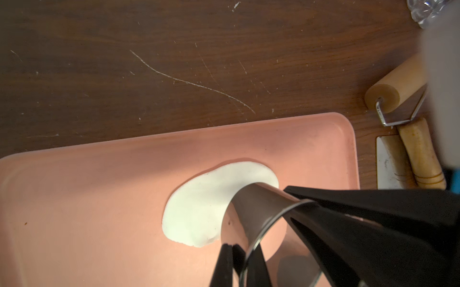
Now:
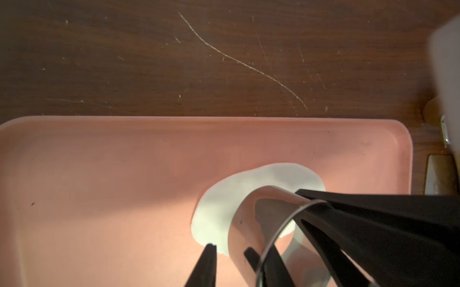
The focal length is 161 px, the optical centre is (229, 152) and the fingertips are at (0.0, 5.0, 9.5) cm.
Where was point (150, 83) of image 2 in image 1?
[112, 111]
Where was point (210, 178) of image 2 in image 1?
[174, 183]
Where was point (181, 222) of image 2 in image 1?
[153, 223]
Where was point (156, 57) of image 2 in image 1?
[116, 90]
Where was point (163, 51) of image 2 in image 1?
[121, 84]
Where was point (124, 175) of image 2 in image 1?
[99, 191]
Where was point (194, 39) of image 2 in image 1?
[146, 70]
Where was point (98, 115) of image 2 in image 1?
[72, 144]
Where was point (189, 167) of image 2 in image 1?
[154, 177]
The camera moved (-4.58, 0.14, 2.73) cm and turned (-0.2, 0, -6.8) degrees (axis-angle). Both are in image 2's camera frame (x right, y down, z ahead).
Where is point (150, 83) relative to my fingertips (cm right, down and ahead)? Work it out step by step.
Same point in image 1: (112, 111)
Lens distortion: small
With the camera's turn undone = (112, 111) rotated by (0.2, 0, 6.8) degrees = (118, 97)
Parallax in x = 118 − 150 = -32 px
Pixels from centre = 118 − 229 = -111 px
Depth = (focal length × move right − pixels from centre × move ahead) ÷ parallax = (161 × (-4.58) − (-111) × 2.73) ÷ (-32) = (-737.38 − (-303.03)) ÷ (-32) = -434.35 ÷ (-32) = 13.6 cm
Right of the camera ≈ -6.8 cm
Down from the camera ≈ -5.5 cm
Offset = (right, down, depth) − fingertips = (-6.8, -5.5, 13.6) − (0.0, 5.0, 9.5) = (-6.8, -10.5, 4.1) cm
Between the fingers? no
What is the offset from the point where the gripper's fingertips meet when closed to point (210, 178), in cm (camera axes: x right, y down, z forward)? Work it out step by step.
Same point in image 1: (174, 183)
Lens distortion: small
With the camera's turn undone = (174, 183) rotated by (0.2, 0, 6.8) degrees = (171, 176)
Parallax in x = 171 − 210 = -39 px
Pixels from centre = 171 − 229 = -58 px
Depth = (focal length × move right − pixels from centre × move ahead) ÷ parallax = (161 × (-4.58) − (-58) × 2.73) ÷ (-39) = (-737.38 − (-158.34)) ÷ (-39) = -579.04 ÷ (-39) = 14.8 cm
Right of the camera ≈ -1.8 cm
Down from the camera ≈ 2.2 cm
Offset = (right, down, depth) − fingertips = (-1.8, 2.2, 14.8) − (0.0, 5.0, 9.5) = (-1.8, -2.8, 5.3) cm
Between the fingers? no
